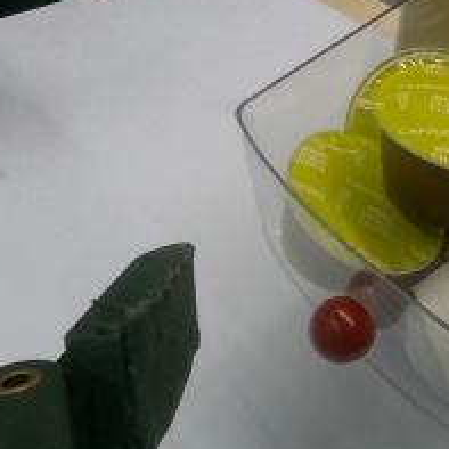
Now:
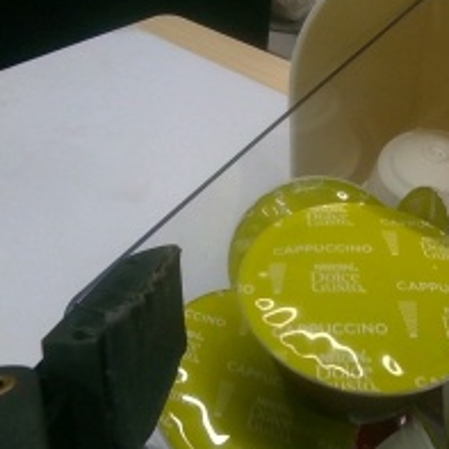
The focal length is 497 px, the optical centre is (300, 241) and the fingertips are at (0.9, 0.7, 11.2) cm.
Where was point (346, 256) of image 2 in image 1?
out of view
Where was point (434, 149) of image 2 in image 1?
out of view
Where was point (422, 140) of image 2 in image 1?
out of view
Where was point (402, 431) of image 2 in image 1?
out of view
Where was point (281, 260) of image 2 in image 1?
[406, 91]
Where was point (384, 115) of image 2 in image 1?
out of view
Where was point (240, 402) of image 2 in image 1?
[354, 204]
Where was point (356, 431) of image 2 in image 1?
[441, 243]
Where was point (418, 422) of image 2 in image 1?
out of view
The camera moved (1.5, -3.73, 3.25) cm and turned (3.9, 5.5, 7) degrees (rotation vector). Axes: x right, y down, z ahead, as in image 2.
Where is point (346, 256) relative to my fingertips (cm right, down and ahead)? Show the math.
Same point in image 1: out of view, so can't triangulate
Estimated depth: about 10.6 cm
Right of the camera = (x - centre x) * depth / focal length = (346 - 300) * 10.6 / 497 = 1.0 cm
Down from the camera = (y - centre y) * depth / focal length = (256 - 241) * 10.6 / 497 = 0.3 cm
Offset = (right, down, depth) - fingertips = (1.0, 0.3, 10.6) - (0.9, 0.7, 11.2) = (0.1, -0.4, -0.6) cm
Between the fingers? yes
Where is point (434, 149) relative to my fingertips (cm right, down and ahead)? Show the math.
Same point in image 1: out of view, so can't triangulate
Estimated depth: about 16.3 cm
Right of the camera = (x - centre x) * depth / focal length = (434 - 300) * 16.3 / 497 = 4.4 cm
Down from the camera = (y - centre y) * depth / focal length = (149 - 241) * 16.3 / 497 = -3.0 cm
Offset = (right, down, depth) - fingertips = (4.4, -3.0, 16.3) - (0.9, 0.7, 11.2) = (3.5, -3.7, 5.1) cm
Between the fingers? no
